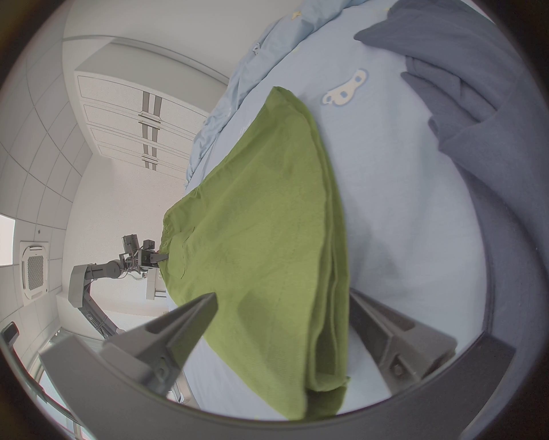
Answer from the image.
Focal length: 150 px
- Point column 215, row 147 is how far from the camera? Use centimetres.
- 51.1 cm
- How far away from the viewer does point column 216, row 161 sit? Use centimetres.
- 39.3 cm
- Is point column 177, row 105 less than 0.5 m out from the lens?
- nope
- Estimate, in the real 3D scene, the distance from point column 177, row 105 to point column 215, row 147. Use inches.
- 37.4 in
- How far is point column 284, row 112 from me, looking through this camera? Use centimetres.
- 13.2 cm
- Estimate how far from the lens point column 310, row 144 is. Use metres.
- 0.107 m
